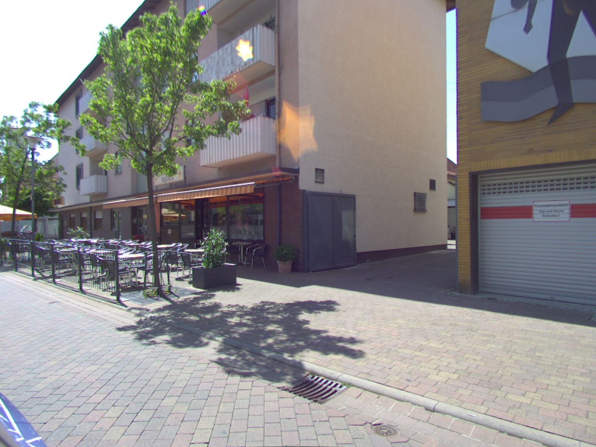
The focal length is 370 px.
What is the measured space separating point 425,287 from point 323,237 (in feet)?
13.2

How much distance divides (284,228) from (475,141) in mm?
6218

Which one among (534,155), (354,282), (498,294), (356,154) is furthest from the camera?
(356,154)

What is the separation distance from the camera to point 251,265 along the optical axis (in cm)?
1275

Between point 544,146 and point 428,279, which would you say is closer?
point 544,146

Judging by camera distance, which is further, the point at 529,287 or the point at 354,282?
the point at 354,282

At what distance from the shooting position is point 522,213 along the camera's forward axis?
23.6 ft

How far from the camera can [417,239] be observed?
53.4 ft

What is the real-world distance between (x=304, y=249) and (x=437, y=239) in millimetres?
8878

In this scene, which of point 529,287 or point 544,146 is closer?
point 544,146

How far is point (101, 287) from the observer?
9.19 meters

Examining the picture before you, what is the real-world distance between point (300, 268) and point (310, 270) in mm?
340

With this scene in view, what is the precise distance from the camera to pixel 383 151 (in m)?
14.5

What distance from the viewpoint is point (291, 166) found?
11.6m

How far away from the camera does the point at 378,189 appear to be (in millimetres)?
14254

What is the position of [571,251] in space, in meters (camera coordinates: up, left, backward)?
(-0.48, -4.89, -6.62)

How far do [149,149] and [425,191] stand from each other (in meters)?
12.6

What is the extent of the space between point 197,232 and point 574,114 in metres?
13.5

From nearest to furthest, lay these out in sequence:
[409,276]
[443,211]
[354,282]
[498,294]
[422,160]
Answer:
1. [498,294]
2. [354,282]
3. [409,276]
4. [422,160]
5. [443,211]

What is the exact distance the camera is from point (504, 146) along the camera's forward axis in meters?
7.18

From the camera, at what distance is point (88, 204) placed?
82.9ft

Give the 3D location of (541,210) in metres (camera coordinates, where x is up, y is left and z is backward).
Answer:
(0.24, -4.57, -6.97)

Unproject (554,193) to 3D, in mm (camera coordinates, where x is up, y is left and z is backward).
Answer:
(542, -4694, -6803)
